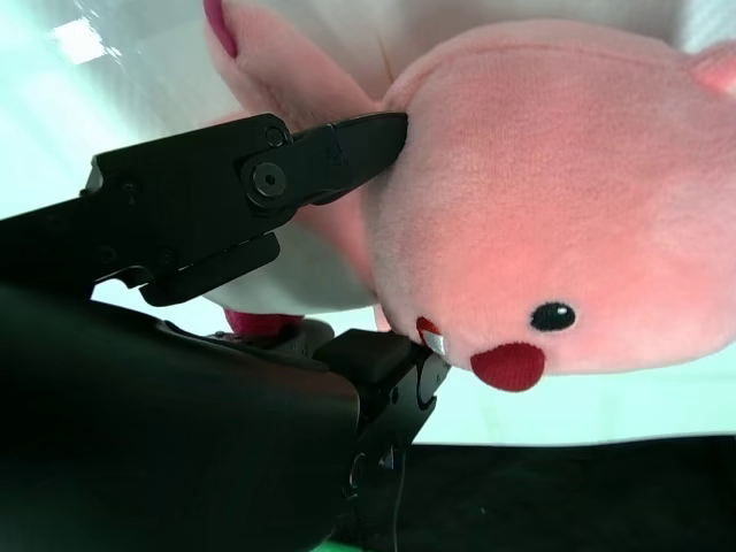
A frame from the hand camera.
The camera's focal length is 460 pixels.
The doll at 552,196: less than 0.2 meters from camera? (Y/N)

Y

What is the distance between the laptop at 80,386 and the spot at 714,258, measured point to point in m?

I can't spot any laptop.

